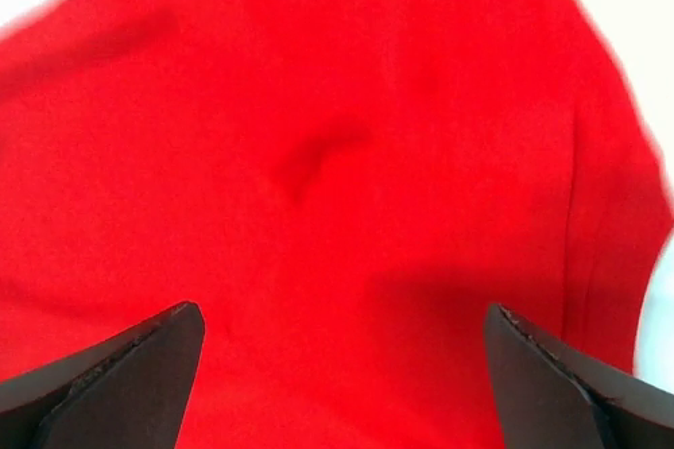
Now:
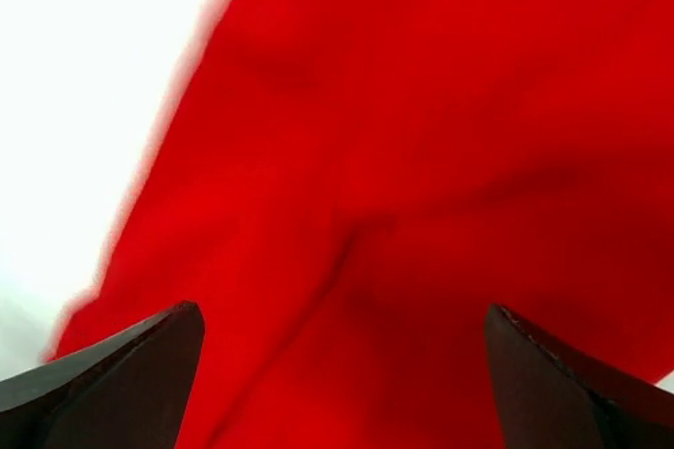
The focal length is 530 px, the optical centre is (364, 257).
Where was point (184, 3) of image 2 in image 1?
out of view
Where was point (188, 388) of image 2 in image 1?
on the gripper
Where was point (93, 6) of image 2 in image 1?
out of view
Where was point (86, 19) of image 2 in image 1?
out of view
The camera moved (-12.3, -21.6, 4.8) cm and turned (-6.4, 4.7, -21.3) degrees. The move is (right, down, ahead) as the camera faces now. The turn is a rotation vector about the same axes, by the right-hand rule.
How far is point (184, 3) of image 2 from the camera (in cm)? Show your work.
Match in image 1: out of view, so can't triangulate
Depth by eye ≈ 23.4 cm
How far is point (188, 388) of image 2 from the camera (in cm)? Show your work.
Match in image 1: it moves with the camera, so can't triangulate
Depth by eye ≈ 14.1 cm
